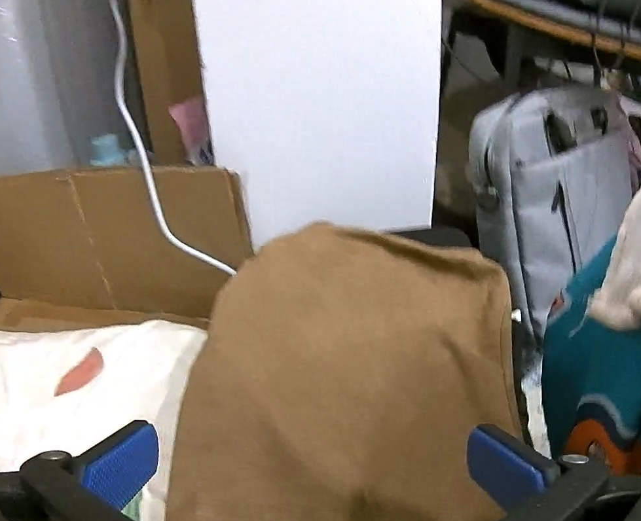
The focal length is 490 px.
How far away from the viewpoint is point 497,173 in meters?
0.491

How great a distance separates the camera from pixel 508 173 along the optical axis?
1.600 ft

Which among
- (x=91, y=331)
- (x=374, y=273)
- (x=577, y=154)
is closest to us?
(x=374, y=273)

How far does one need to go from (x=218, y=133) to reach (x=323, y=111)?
0.115 m

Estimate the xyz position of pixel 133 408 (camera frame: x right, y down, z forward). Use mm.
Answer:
(-209, 161, 492)

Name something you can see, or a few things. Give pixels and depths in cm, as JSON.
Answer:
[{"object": "brown garment", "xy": [342, 392], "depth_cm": 36.4}, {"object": "teal box", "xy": [609, 374], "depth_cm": 25.5}, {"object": "grey backpack", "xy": [550, 190], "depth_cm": 50.9}, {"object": "bed", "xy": [33, 415], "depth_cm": 48.3}]

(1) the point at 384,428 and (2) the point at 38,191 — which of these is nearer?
(1) the point at 384,428

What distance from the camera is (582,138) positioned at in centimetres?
56.5

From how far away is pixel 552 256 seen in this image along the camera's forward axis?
52.0cm

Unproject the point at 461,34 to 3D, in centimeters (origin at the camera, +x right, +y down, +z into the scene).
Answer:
(27.9, -46.1, 87.3)

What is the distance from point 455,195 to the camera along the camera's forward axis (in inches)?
29.24

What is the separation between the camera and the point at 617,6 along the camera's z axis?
1.480ft

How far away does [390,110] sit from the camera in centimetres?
46.7

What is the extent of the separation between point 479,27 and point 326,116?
0.519 metres

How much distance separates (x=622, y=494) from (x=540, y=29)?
0.556 metres

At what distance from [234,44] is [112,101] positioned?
1.499ft

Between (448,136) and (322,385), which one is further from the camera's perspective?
(448,136)

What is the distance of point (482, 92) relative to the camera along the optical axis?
86.9 centimetres
